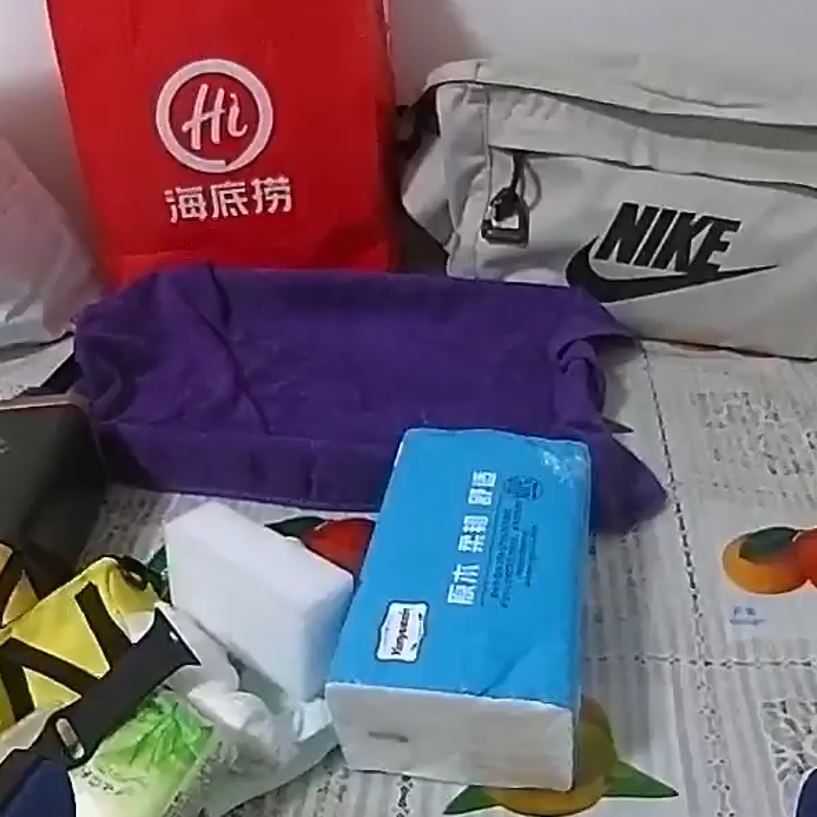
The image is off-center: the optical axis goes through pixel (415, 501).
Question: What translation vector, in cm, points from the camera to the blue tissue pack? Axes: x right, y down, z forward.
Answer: (0.6, 5.5, 28.7)

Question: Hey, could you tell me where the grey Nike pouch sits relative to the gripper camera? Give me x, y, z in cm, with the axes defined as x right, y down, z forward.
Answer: (18.7, -19.3, 51.2)

